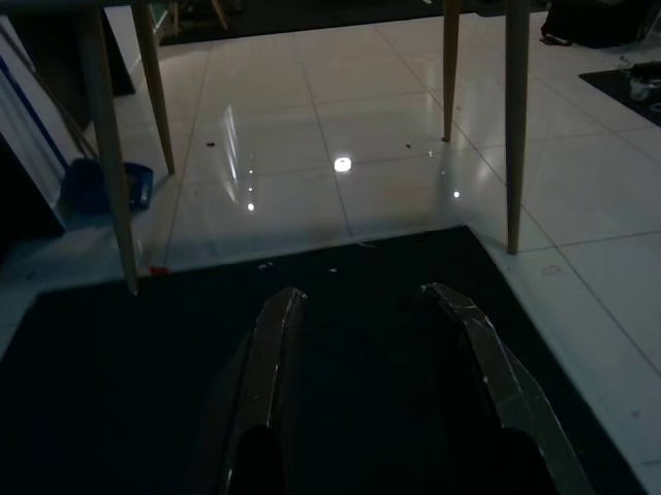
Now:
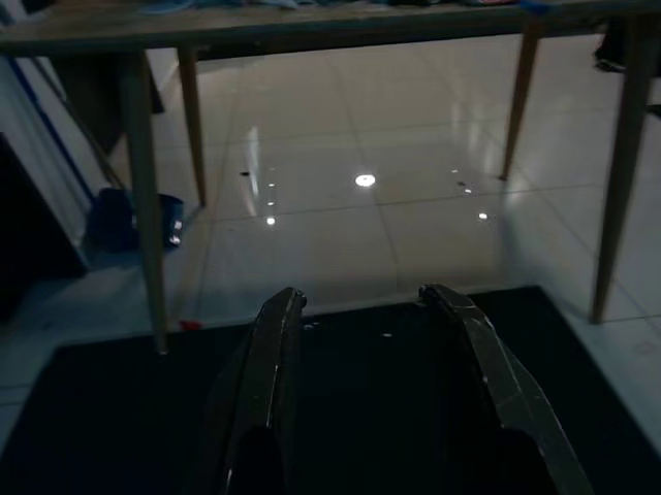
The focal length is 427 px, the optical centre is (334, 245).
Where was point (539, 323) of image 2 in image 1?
[465, 255]
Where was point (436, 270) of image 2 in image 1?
[379, 218]
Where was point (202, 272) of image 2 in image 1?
[171, 228]
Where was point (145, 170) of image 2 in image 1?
[107, 121]
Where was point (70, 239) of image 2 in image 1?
[47, 201]
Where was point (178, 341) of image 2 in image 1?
[148, 284]
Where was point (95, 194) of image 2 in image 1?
[69, 162]
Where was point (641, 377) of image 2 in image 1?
[546, 293]
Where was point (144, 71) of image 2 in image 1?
[100, 32]
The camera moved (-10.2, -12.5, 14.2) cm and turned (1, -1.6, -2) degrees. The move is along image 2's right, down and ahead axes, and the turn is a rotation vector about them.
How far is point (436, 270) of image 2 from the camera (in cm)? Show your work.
Match in image 1: (379, 218)
Lens distortion: small
With the camera's turn undone = (379, 218) rotated by (-1, 1.6, 2) degrees = (392, 227)
Disparity in x = 392 - 436 = -44 px
Pixels from centre = 392 - 334 = 58 px
Depth = (focal length * move right - pixels from centre * move ahead) / disparity = (427 * (-10.2) - 58 * 14.2) / (-44) = (-4355.4 - 823.6) / (-44) = -5179 / (-44) = 117.7 cm
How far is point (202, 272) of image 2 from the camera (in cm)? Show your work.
Match in image 1: (171, 228)
Lens distortion: small
With the camera's turn undone = (171, 228) rotated by (-1, 1.6, 2) degrees = (185, 230)
Disparity in y = 230 - 272 = -42 px
Pixels from centre = 230 - 245 = -15 px
Depth = (focal length * move down - pixels from centre * move ahead) / disparity = (427 * (-12.5) - (-15) * 14.2) / (-42) = (-5337.5 - (-213)) / (-42) = -5124.5 / (-42) = 122.0 cm
